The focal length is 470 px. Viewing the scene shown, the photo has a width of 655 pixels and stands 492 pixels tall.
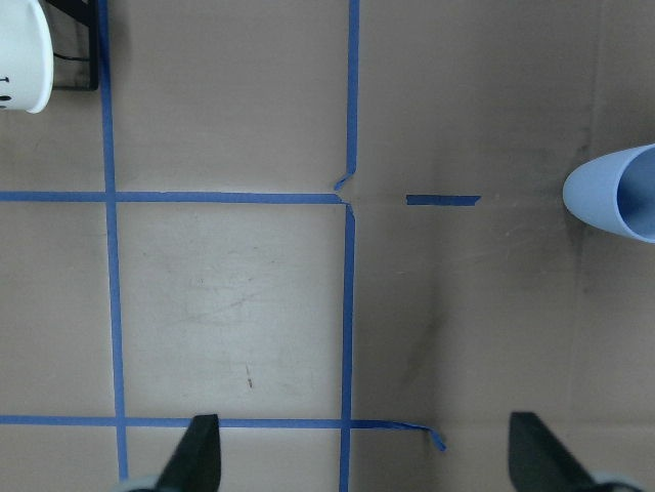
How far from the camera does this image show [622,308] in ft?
1.600

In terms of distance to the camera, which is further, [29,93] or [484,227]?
[484,227]

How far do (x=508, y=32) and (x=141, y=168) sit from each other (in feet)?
1.240

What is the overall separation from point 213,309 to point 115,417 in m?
0.160

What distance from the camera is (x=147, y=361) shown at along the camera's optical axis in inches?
19.39

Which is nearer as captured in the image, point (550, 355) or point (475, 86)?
point (475, 86)

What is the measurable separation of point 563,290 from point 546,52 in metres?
0.235

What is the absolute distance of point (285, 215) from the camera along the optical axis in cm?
47.3

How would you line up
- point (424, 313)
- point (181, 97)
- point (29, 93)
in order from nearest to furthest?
1. point (29, 93)
2. point (181, 97)
3. point (424, 313)

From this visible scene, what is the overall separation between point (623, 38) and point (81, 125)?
1.742ft

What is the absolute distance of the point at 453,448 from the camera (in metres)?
0.507

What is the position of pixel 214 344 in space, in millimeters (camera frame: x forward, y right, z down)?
(490, -122, 103)

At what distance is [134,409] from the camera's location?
1.639 ft

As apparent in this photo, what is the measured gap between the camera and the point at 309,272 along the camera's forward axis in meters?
0.481

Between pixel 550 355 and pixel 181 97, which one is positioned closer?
pixel 181 97

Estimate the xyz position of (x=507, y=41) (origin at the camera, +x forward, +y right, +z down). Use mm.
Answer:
(452, 168, -195)

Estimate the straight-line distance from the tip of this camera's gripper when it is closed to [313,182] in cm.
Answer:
33.3

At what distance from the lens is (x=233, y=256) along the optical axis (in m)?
0.478

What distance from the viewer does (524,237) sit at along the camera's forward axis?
47.7 centimetres

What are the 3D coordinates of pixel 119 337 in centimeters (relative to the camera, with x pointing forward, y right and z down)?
(48.9, -22.0, 9.5)

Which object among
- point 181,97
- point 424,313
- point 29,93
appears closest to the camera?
point 29,93

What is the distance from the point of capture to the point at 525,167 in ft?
1.536

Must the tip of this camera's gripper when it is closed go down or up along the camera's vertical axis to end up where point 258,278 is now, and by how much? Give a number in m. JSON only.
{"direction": "up", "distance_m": 0.025}

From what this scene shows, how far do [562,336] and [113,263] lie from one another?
467 millimetres

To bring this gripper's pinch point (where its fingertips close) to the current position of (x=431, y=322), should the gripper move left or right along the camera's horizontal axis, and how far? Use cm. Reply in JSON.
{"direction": "right", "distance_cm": 9.1}

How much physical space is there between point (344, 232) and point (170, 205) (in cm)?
17.5

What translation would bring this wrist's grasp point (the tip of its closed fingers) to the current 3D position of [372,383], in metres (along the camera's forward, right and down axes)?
(0.336, 0.030, 0.087)
